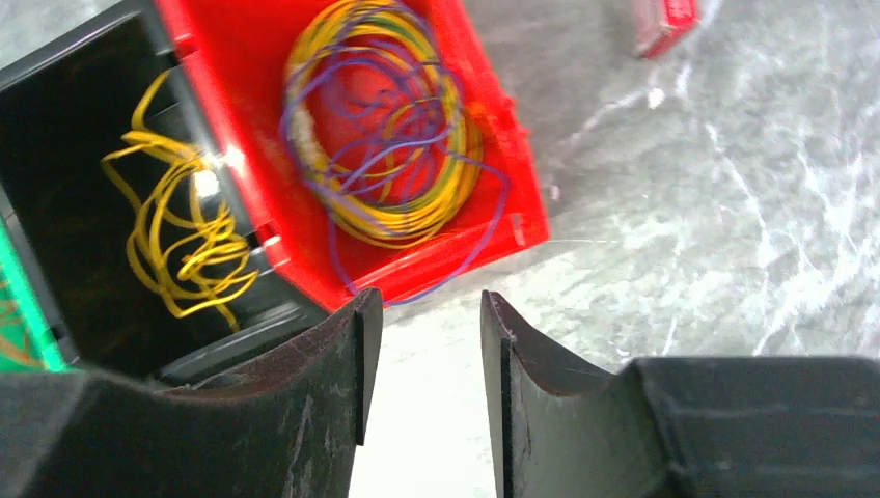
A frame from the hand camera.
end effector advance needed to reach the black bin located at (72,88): 12.3 centimeters
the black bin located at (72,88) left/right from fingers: 18.4 centimeters left
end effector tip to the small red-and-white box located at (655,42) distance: 18.3 centimeters
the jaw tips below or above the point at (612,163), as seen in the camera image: below
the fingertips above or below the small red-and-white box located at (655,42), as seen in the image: below
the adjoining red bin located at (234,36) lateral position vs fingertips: 10.5 centimeters left
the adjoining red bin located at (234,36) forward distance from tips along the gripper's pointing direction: 14.9 centimeters
